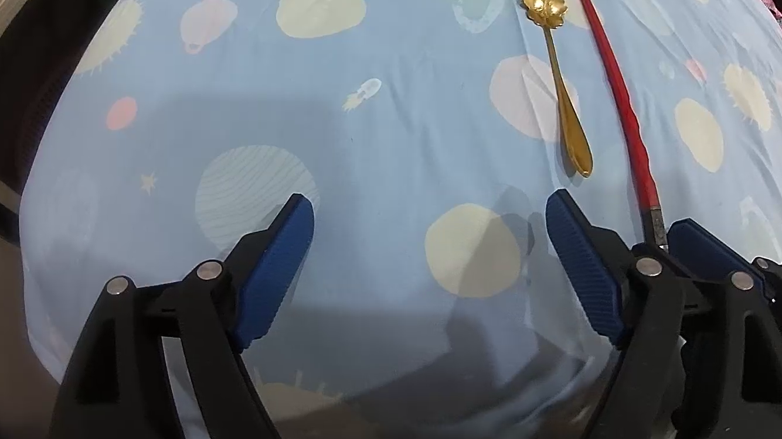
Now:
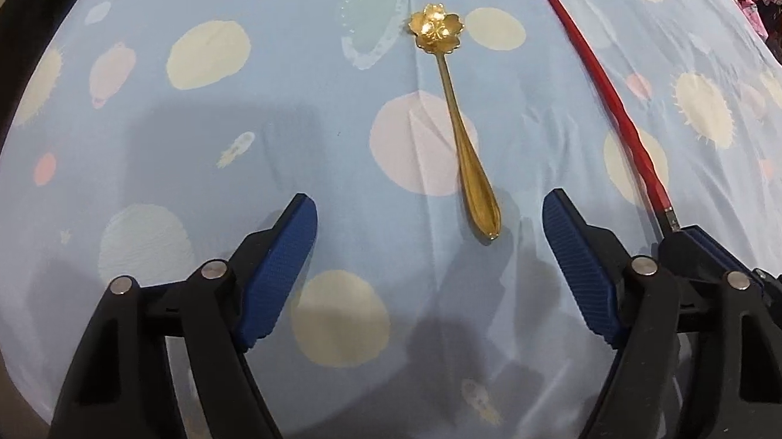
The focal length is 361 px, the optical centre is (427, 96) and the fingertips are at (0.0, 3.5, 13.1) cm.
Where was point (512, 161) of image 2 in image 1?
[604, 121]
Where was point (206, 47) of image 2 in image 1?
[317, 2]
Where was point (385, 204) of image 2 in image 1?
[509, 147]
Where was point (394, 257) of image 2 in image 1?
[523, 192]
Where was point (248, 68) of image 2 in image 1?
[365, 25]
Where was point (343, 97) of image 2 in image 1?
[461, 55]
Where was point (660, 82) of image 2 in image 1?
[712, 68]
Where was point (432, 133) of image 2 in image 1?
[543, 91]
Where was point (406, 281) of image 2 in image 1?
[532, 214]
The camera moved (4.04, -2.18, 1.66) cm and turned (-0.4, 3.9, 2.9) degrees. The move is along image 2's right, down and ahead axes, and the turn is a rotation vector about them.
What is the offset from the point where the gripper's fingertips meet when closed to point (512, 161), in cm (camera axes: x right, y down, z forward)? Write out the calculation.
In image 1: (604, 121)
Lens distortion: too large to triangulate
Depth by eye ~ 14.8 cm
Right of the camera = (x - centre x) * depth / focal length = (512 - 427) * 14.8 / 361 = 3.5 cm
Down from the camera = (y - centre y) * depth / focal length = (161 - 96) * 14.8 / 361 = 2.7 cm
Offset = (right, down, depth) - fingertips = (3.5, 2.7, 14.8) - (0.0, 3.5, 13.1) = (3.5, -0.8, 1.7) cm
Is that point where the fingertips would close? no
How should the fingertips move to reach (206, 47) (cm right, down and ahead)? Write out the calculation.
In image 1: (317, 2)
Lens distortion: too large to triangulate
Depth by eye ~ 16.0 cm
Right of the camera ~ -11.4 cm
Down from the camera ~ -2.6 cm
Offset = (right, down, depth) - fingertips = (-11.4, -2.6, 16.0) - (0.0, 3.5, 13.1) = (-11.4, -6.1, 2.9) cm
Is that point where the fingertips would close? no
